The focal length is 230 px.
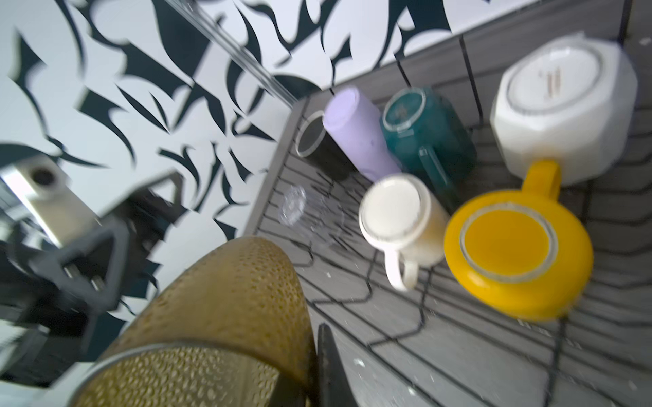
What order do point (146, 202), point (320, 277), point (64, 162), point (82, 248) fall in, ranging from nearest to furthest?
point (82, 248) → point (146, 202) → point (320, 277) → point (64, 162)

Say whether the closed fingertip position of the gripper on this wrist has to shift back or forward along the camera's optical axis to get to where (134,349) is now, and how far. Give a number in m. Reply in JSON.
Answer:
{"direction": "back", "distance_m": 0.040}

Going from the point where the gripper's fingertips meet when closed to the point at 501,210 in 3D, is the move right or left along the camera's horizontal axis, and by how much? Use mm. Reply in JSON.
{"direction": "right", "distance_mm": 137}

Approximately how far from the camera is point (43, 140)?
502 millimetres

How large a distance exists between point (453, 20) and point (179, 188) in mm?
534

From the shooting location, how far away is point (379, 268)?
348 mm

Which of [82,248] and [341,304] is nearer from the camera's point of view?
[82,248]

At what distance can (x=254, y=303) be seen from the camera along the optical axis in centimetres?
7.0

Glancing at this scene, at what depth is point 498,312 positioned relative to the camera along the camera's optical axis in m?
0.236

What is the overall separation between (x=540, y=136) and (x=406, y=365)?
0.856 ft

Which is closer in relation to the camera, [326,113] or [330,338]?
[330,338]

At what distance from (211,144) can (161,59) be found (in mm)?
233

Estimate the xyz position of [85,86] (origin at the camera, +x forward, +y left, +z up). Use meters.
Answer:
(0.535, 0.528, 0.263)

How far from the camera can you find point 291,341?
0.227 feet

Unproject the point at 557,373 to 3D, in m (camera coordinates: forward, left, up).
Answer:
(0.196, -0.211, -0.135)

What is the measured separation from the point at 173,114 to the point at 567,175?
0.787 meters

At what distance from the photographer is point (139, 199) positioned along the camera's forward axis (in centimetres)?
27.9

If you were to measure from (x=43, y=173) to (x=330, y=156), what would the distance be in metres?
0.340

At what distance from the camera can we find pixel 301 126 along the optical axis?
705 millimetres

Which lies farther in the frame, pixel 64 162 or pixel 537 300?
pixel 64 162

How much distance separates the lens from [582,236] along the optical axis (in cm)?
13.7

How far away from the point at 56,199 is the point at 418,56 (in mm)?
593

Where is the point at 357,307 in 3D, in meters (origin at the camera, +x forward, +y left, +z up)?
(0.352, -0.071, -0.147)

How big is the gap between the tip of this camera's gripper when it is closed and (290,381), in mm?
32

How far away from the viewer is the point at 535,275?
0.140 meters

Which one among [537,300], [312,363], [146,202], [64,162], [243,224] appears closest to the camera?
[312,363]

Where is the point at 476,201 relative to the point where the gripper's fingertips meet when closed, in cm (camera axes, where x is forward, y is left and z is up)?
(8.4, -13.0, 5.3)
